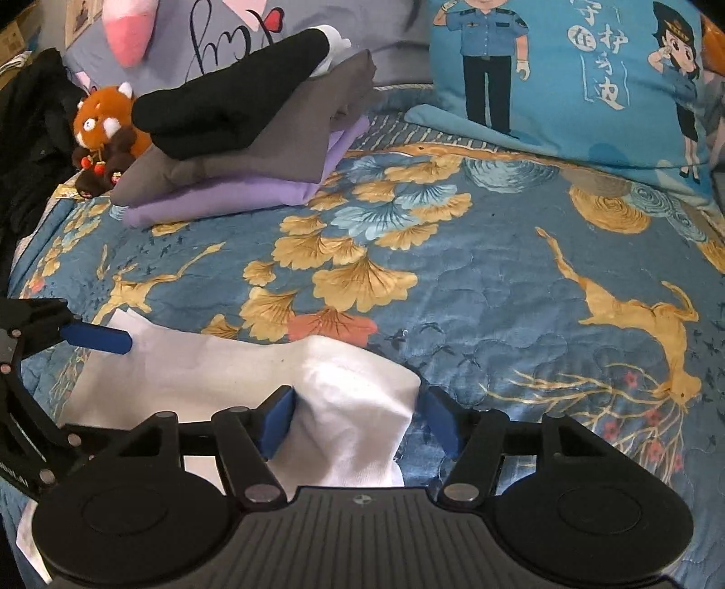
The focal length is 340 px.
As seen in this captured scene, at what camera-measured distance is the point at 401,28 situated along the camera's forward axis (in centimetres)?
34.1

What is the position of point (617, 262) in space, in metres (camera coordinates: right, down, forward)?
(0.182, -0.038, 0.191)

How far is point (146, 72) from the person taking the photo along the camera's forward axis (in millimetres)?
449

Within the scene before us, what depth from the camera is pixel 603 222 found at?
216 millimetres

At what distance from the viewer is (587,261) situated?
194 millimetres

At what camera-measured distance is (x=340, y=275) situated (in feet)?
0.710

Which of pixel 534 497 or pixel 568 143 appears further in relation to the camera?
pixel 568 143

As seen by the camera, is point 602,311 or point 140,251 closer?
point 602,311

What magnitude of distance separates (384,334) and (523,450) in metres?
0.110

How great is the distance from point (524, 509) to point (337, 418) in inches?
3.24

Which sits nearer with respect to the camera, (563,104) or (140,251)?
(563,104)

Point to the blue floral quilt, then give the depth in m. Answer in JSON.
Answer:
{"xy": [476, 281], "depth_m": 0.197}

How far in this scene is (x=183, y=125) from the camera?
203mm

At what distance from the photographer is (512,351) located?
0.165m

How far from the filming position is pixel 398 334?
0.183 metres

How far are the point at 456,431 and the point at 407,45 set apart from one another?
488 mm

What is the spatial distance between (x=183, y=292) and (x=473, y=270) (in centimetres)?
21.3

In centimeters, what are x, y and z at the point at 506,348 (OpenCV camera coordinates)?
(7.5, 1.8, 16.7)
